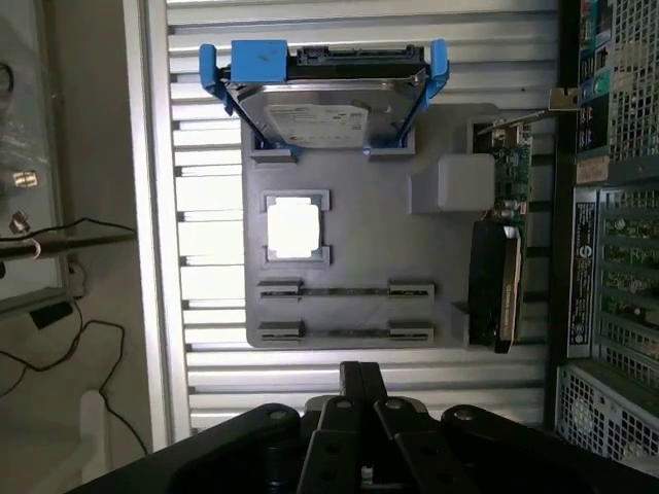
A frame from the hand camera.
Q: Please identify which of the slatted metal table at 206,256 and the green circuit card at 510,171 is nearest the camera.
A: the green circuit card
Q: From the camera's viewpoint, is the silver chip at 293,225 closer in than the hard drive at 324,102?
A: no
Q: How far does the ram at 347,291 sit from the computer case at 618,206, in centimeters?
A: Straight line: 22.0 cm.
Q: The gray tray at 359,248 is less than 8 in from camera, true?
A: no
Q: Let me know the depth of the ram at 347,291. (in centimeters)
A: About 34.8 cm from the camera.
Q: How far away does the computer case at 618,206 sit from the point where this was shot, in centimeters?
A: It's about 30.5 cm away.
